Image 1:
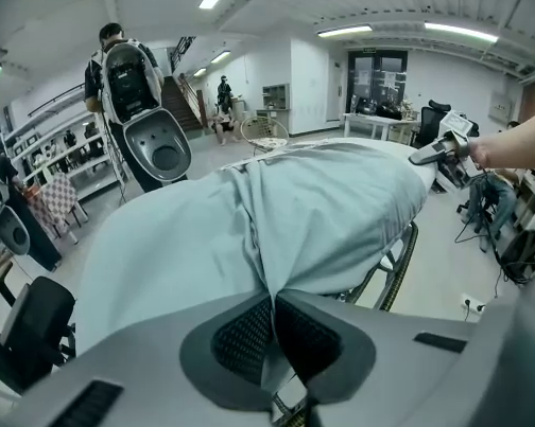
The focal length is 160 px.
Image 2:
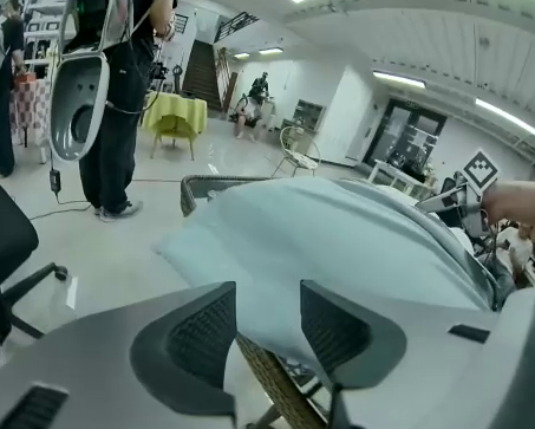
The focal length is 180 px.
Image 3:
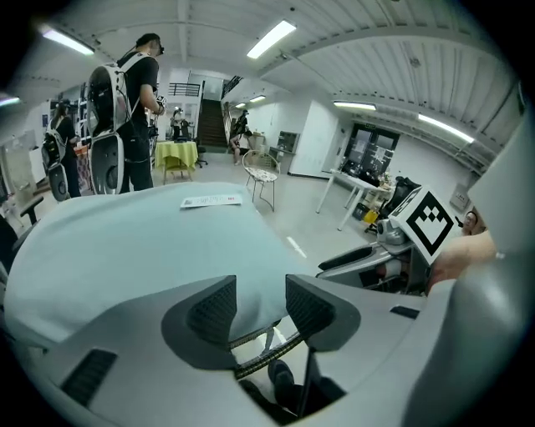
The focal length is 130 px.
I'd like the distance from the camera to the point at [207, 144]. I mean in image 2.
~2.66 m.
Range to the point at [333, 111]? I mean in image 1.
~4.22 m.
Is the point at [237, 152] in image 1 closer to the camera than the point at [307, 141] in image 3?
Yes.
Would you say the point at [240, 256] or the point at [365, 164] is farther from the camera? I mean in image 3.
The point at [365, 164].
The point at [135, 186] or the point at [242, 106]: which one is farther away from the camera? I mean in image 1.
The point at [242, 106].
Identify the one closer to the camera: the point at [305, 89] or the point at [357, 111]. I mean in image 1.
The point at [357, 111].
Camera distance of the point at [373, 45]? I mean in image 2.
~2.28 m.
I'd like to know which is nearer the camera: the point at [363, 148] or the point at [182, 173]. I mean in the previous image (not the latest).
The point at [182, 173].
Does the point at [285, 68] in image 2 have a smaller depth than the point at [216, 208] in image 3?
No.
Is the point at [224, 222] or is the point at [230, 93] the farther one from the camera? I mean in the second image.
The point at [230, 93].
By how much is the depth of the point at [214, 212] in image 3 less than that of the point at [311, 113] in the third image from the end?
3.57 m.
